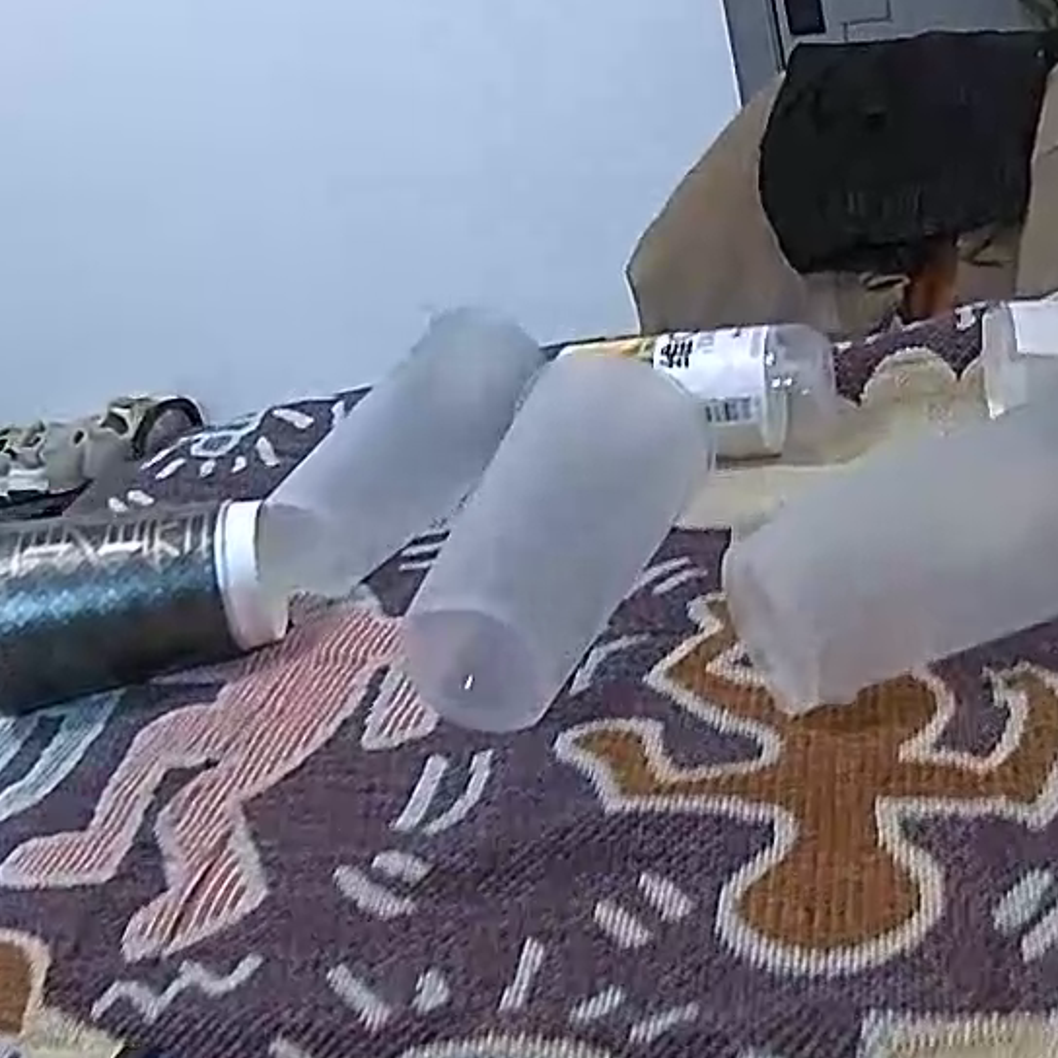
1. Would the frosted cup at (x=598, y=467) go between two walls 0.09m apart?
yes
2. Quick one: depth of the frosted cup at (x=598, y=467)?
Looks like 43.8cm.
